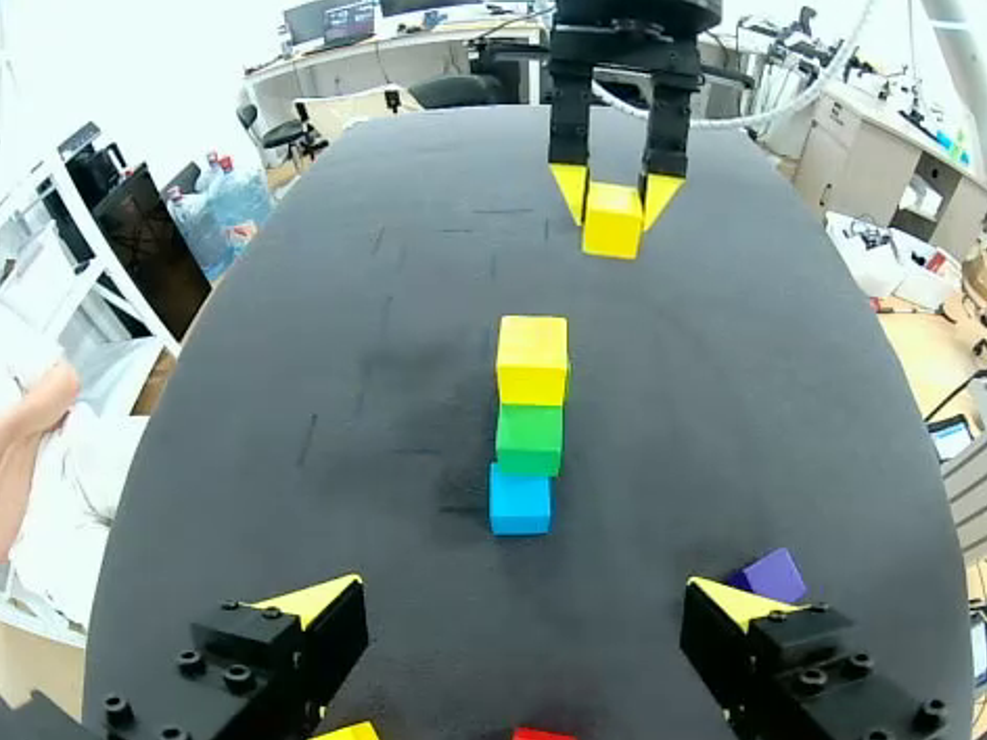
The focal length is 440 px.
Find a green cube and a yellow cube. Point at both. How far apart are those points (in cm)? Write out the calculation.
Green cube: at (528, 429), depth ≈ 20.5 cm
Yellow cube: at (532, 341), depth ≈ 19.6 cm
Difference in the image plane ≈ 4.0 cm
Depth difference = 20.5 - 19.6 = 0.9 cm
Straight-line distance = √(difference in the image plane² + depth difference²) = √(4.0² + 0.9²) = 4.1 cm
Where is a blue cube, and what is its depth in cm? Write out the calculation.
Position in the image: (517, 498)
Edge pixels: (490, 498), (551, 498)
Size in pixels = 551 - 490 = 61 px
Real size ≈ 3.0 cm
Distance = focal length · real size / size in pixels = 440 · 3.0 / 61 = 21.6 cm
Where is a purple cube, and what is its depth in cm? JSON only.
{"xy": [774, 580], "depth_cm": 19.0}
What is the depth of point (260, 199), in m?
1.543
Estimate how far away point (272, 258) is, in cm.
39.0
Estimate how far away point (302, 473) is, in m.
0.261
